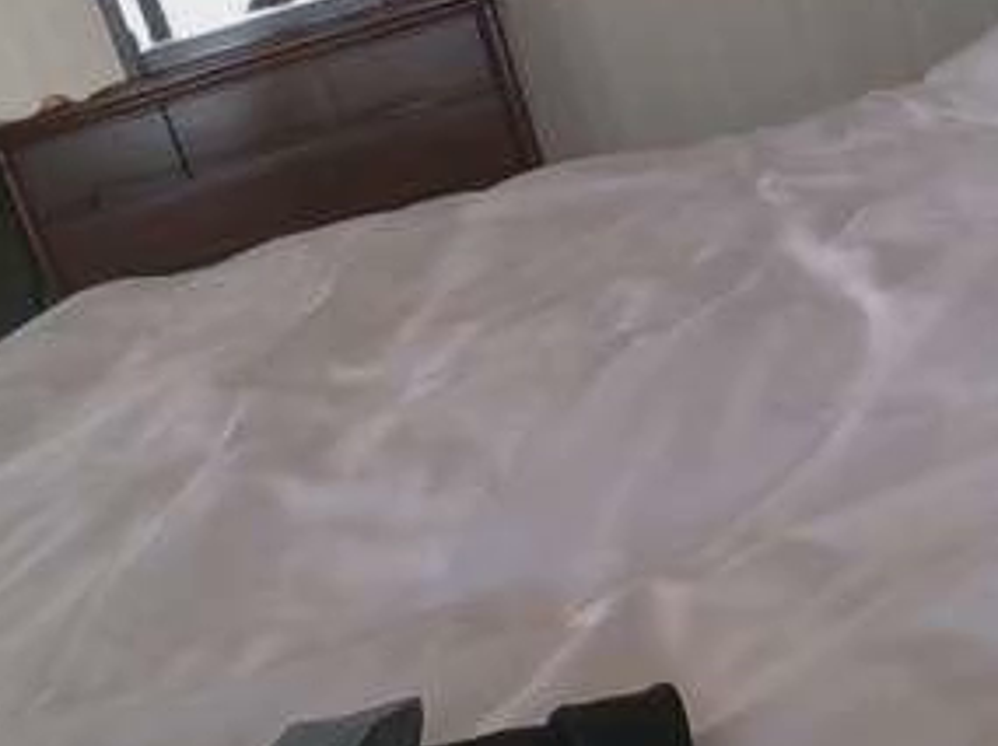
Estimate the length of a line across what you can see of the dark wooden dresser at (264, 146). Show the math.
Real size ≈ 111.6 cm
Opposite edges: (21, 218), (511, 74)
Apparent size = √((511 − 21)² + (218 − 74)²) = 511 px
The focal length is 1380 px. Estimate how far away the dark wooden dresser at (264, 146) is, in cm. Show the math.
Distance = focal length × real size ÷ apparent size = 1380 × 111.6 ÷ 511 = 301.4 cm
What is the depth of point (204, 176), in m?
3.000
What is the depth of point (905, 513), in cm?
48.9
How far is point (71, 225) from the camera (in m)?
2.998
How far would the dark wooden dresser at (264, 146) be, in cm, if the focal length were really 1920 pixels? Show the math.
Distance = focal length × real size ÷ apparent size = 1920 × 111.6 ÷ 511 = 419.3 cm
